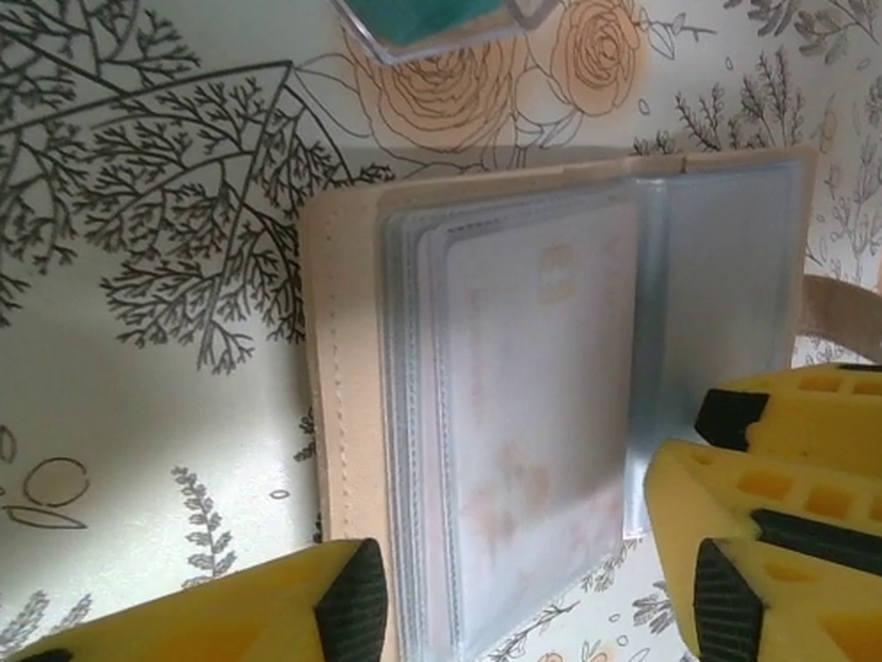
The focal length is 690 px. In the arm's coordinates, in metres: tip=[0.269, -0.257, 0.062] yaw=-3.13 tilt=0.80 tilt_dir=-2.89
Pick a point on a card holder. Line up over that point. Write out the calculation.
Card holder: pixel (336, 423)
Going straight down, the gripper lands at: (384, 476)
Error right in the image ≈ -0.008 m
Error up in the image ≈ 0.012 m
Image right, in the arm's axes = (cos(yaw), sin(yaw)) = (cos(-3.13), sin(-3.13)) = (-1.000, -0.012)
Image up, in the arm's axes = (-sin(yaw), cos(yaw)) = (0.012, -1.000)
Move = error right × image right + error up × image up = -0.008 × (-1.000, -0.012) + 0.012 × (0.012, -1.000) = (0.008, -0.012) m
New position = tip + move = (0.269, -0.257) + (0.008, -0.012) = (0.277, -0.269) m
Distance to move = √(0.008² + (-0.012)²) = 0.014 m
Lined up to begin with (within 0.02 m)? 0.014 < 0.02, so yes
